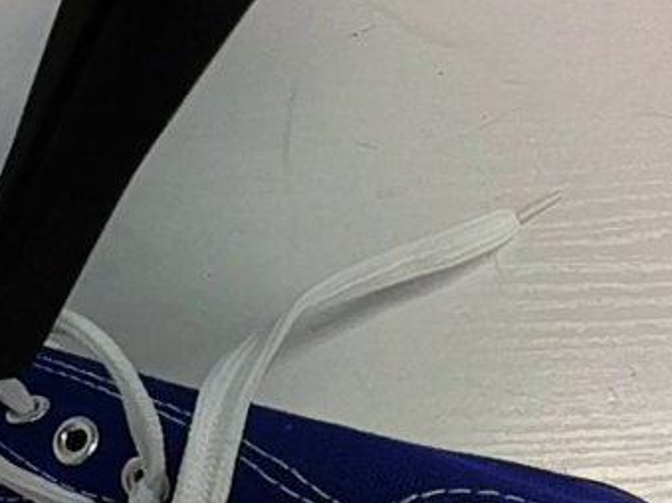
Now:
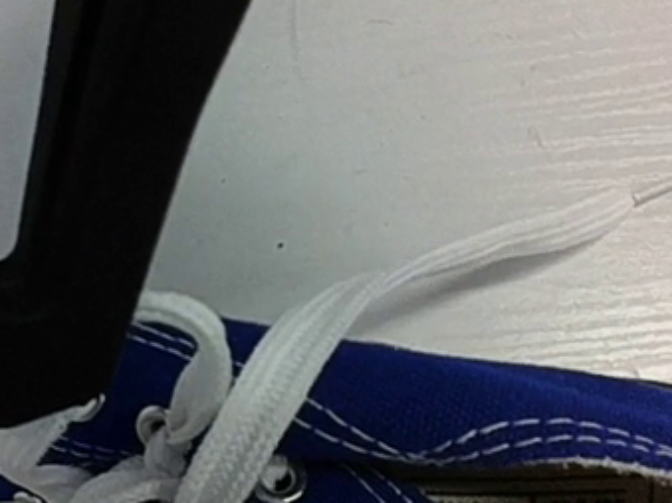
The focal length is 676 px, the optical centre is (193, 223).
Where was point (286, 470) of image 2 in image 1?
out of view
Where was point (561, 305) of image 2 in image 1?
[503, 410]
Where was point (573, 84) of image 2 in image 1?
[532, 214]
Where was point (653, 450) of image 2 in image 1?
out of view
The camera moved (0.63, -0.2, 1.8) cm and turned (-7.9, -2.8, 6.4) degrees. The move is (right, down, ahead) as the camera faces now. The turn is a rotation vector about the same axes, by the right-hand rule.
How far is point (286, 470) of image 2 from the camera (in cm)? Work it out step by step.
Match in image 1: out of view, so can't triangulate
Depth ≈ 10.8 cm
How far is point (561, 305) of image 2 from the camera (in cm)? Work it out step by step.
Match in image 1: (503, 410)
Lens distortion: too large to triangulate
Depth ≈ 13.7 cm
